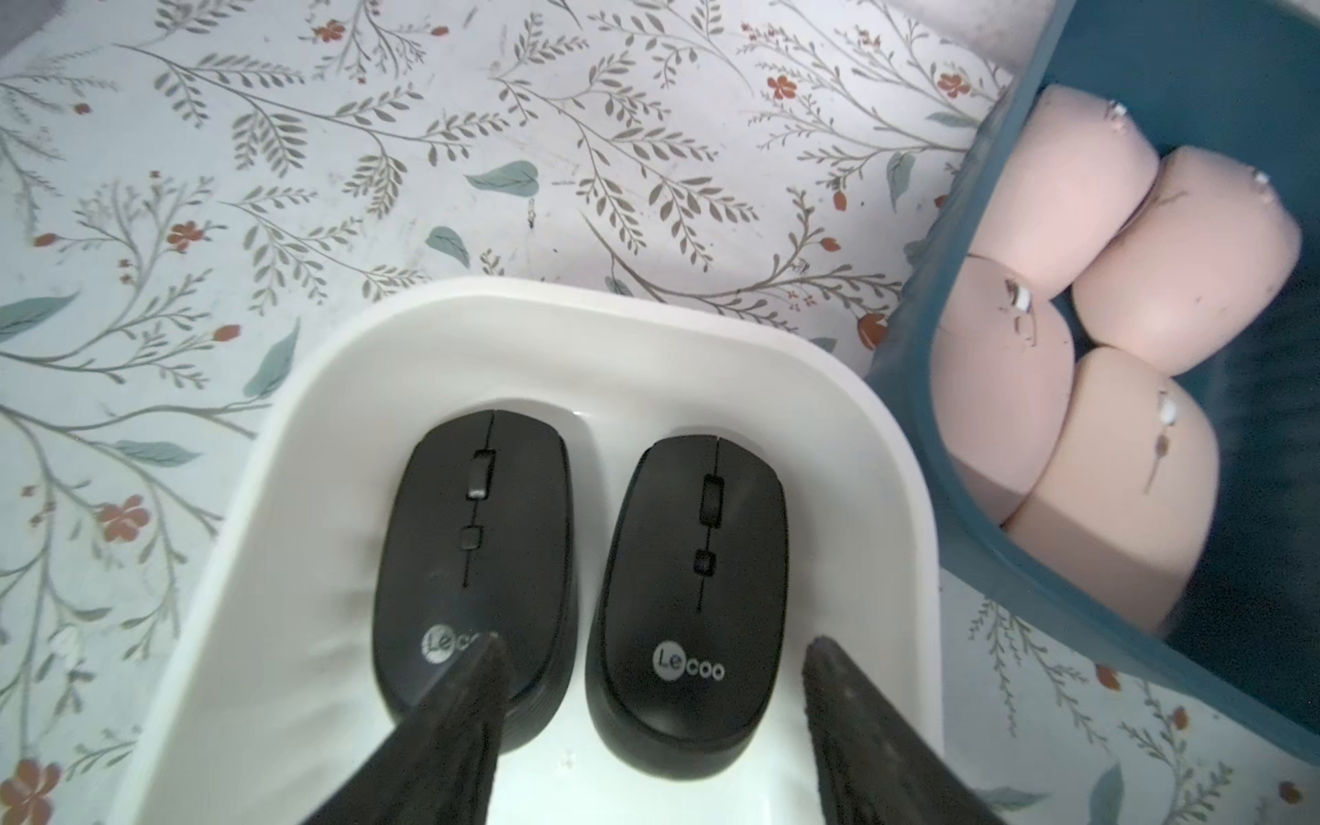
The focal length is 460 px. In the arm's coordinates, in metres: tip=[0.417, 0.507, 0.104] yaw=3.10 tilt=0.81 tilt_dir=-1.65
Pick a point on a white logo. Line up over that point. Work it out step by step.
White logo: at (671, 663)
Where the gripper would land: (649, 642)
Error right in the picture ≈ 0.006 m
Error up in the picture ≈ -0.005 m
Picture right, in the arm's axes = (cos(yaw), sin(yaw)) = (cos(3.10), sin(3.10)) = (-0.999, 0.042)
Picture up, in the arm's axes = (-sin(yaw), cos(yaw)) = (-0.042, -0.999)
Move = error right · picture right + error up · picture up = 0.006 · (-0.999, 0.042) + (-0.005) · (-0.042, -0.999) = (-0.006, 0.005) m
Goal = tip + move = (0.417, 0.507) + (-0.006, 0.005) = (0.411, 0.512) m
Length of the move = √((-0.006)² + 0.005²) = 0.008 m
Already lined up (within 0.02 m)? 0.008 < 0.02, so yes
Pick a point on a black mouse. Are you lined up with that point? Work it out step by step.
Black mouse: at (694, 594)
Where the gripper would land: (649, 642)
Error right in the picture ≈ 0.013 m
Error up in the picture ≈ 0.014 m
Picture right, in the arm's axes = (cos(yaw), sin(yaw)) = (cos(3.10), sin(3.10)) = (-0.999, 0.042)
Picture up, in the arm's axes = (-sin(yaw), cos(yaw)) = (-0.042, -0.999)
Move = error right · picture right + error up · picture up = 0.013 · (-0.999, 0.042) + 0.014 · (-0.042, -0.999) = (-0.014, -0.013) m
Goal = tip + move = (0.417, 0.507) + (-0.014, -0.013) = (0.403, 0.494) m
Length of the move = √((-0.014)² + (-0.013)²) = 0.019 m
Lined up (within 0.02 m)? 0.019 < 0.02, so yes
